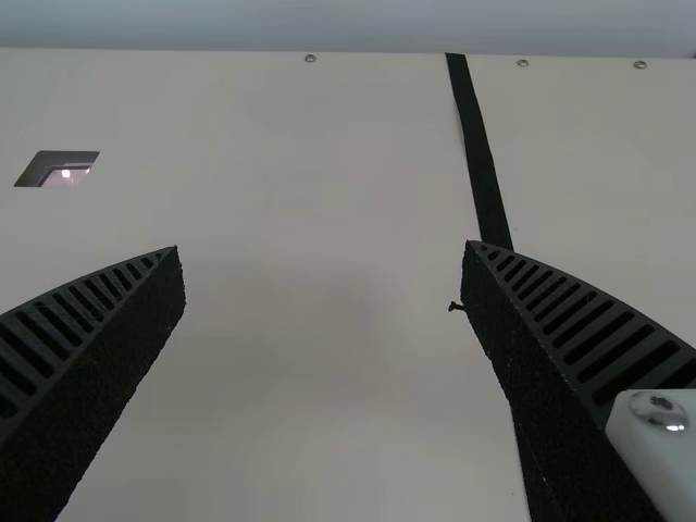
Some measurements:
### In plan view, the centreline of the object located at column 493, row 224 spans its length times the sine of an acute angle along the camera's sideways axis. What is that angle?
2 degrees.

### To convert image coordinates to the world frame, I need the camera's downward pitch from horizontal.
53 degrees.

